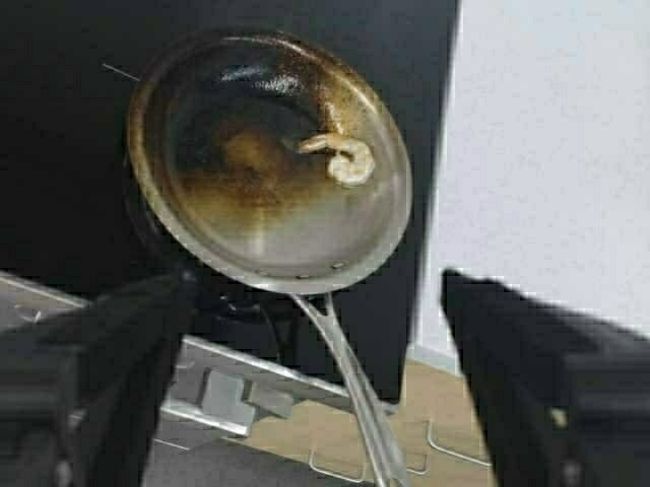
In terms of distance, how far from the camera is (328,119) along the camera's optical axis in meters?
0.523

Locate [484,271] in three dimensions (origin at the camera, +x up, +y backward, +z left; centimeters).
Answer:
(-0.6, -55.9, -12.9)

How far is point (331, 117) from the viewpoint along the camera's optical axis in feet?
1.716

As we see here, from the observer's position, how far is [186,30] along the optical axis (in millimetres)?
512

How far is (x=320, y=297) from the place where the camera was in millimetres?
476

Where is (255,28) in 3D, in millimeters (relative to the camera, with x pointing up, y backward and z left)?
(171, -489, 53)

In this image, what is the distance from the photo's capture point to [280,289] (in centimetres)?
44.5

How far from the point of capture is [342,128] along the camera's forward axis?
524mm

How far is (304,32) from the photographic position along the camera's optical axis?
565 millimetres

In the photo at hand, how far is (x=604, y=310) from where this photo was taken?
0.598m

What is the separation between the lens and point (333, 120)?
1.717ft
